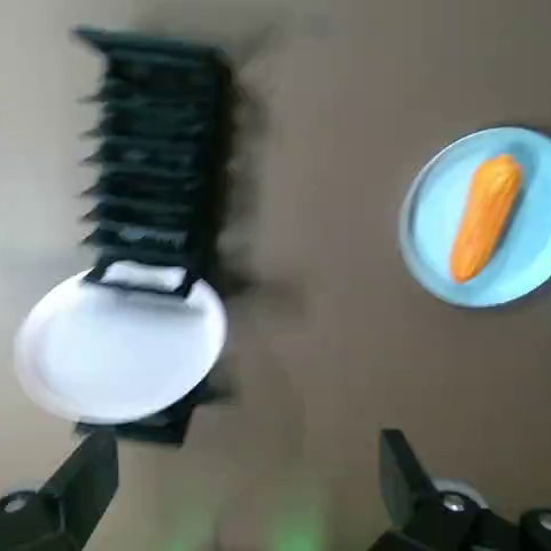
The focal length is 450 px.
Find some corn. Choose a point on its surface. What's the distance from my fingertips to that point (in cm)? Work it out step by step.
Where the fingertips would meet: pixel (251, 433), depth ≈ 15.6 cm
Corn: pixel (486, 216), depth ≈ 44.3 cm
Ahead = object depth - fingertip depth = 44.3 - 15.6 = 28.7 cm
Right of the fingertips ≈ 21.9 cm
Down from the fingertips ≈ -11.6 cm
Distance = √(ahead² + right² + down²) = √(28.7² + 21.9² + (-11.6)²) = 37.9 cm
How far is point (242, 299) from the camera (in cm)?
51.3
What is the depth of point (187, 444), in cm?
57.9
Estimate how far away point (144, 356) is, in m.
0.431
